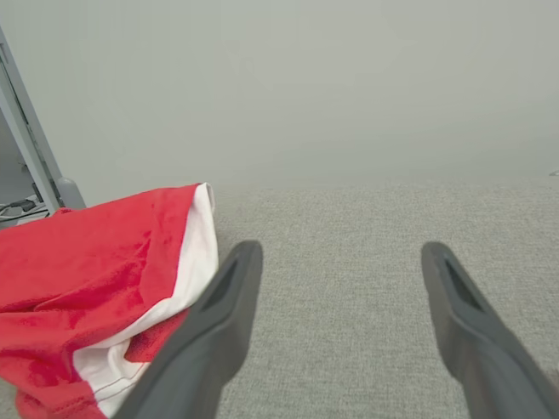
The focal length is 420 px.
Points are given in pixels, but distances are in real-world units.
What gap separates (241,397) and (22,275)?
178 mm

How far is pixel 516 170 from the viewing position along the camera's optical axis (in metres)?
0.65

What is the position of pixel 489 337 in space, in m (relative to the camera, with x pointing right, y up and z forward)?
(0.037, -0.023, 0.068)

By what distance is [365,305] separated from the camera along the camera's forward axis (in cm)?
25.7

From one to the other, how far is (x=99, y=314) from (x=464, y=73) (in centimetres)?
58.0

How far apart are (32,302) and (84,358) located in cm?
6.3

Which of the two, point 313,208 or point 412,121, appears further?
point 412,121

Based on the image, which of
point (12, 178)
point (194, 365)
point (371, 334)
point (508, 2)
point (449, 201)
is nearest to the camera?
point (194, 365)

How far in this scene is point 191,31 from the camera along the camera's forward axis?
704mm

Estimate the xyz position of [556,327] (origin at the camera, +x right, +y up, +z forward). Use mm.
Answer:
(154, -67, 207)

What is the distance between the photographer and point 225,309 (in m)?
0.08

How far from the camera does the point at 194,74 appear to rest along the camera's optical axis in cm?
73.8

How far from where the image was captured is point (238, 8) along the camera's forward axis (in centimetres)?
66.6

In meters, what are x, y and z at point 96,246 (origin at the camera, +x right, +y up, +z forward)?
(-0.127, -0.027, 0.317)

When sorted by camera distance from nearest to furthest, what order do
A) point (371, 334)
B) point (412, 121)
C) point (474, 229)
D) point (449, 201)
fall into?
point (371, 334) → point (474, 229) → point (449, 201) → point (412, 121)

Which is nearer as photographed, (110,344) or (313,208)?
(110,344)

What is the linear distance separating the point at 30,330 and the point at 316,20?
0.55 meters

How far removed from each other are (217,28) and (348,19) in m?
0.21

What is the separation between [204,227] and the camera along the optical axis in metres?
0.31

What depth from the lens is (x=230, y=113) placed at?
0.75m

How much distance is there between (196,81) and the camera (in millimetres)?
742

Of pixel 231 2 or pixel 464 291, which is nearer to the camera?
pixel 464 291

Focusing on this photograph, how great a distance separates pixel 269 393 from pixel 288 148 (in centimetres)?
57.4
